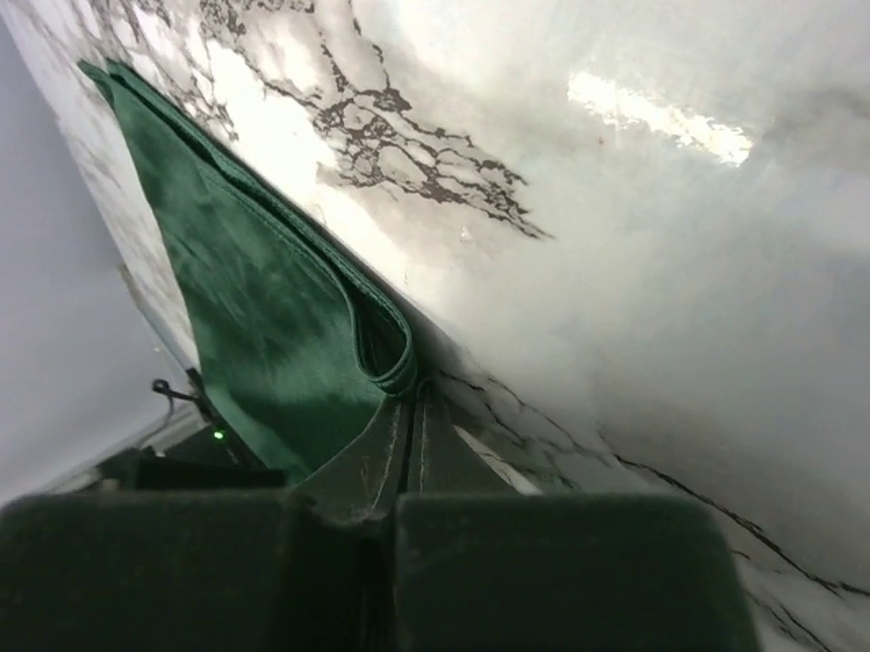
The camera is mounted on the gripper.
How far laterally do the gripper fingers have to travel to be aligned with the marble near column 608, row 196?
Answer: Right 1.2 inches.
